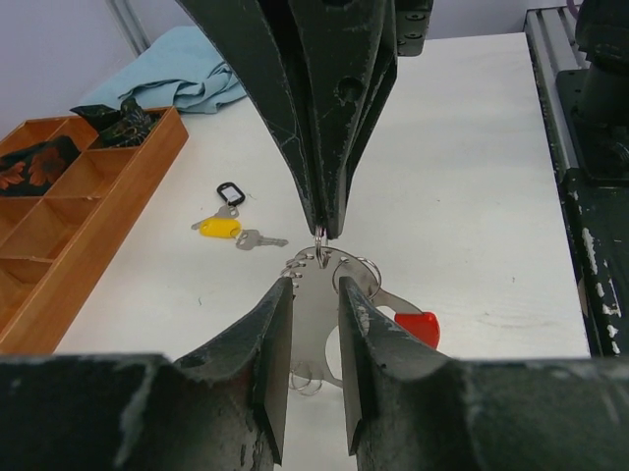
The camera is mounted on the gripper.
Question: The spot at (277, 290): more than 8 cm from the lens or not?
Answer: yes

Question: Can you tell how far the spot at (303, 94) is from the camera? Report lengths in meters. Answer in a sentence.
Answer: The spot at (303, 94) appears at a camera distance of 0.12 m.

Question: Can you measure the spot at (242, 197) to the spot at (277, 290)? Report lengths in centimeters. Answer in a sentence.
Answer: The distance from the spot at (242, 197) to the spot at (277, 290) is 31 cm.

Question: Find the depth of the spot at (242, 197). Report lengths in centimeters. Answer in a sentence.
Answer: Measured from the camera, the spot at (242, 197) is 42 cm away.

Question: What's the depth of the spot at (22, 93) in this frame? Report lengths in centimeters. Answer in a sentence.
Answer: From the viewpoint of this photo, the spot at (22, 93) is 58 cm away.

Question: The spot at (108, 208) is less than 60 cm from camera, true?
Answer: yes

